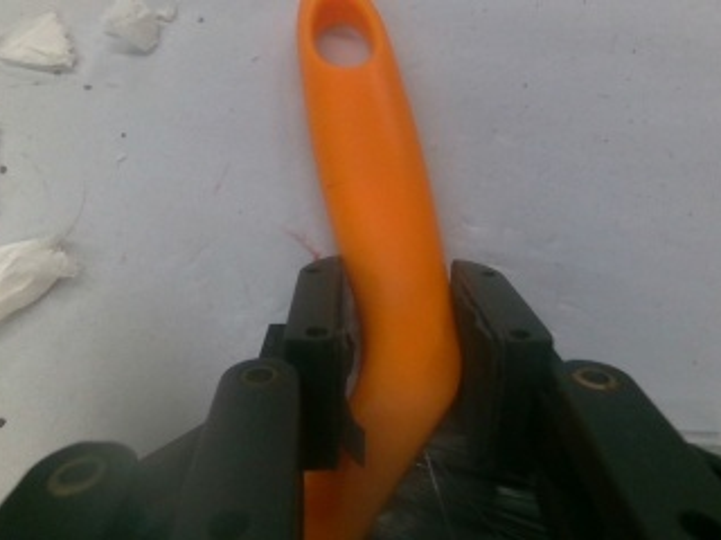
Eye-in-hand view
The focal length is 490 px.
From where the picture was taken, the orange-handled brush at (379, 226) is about 8.9 centimetres away.
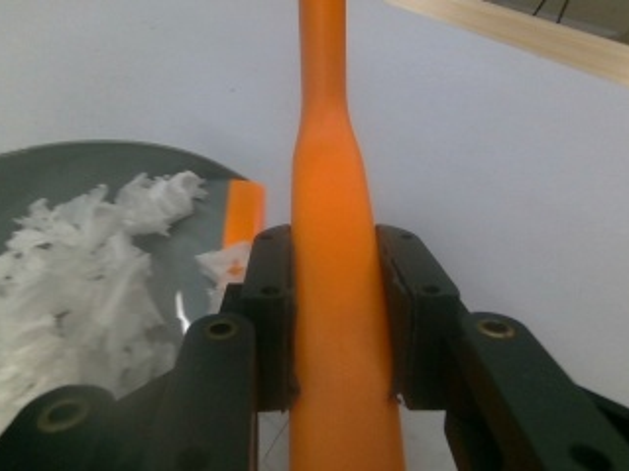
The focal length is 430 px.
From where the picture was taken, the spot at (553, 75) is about 28.0 centimetres away.
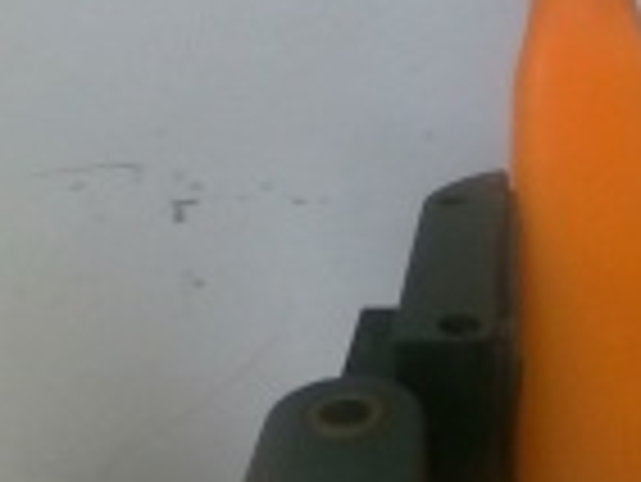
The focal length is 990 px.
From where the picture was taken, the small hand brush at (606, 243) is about 9.9 centimetres away.
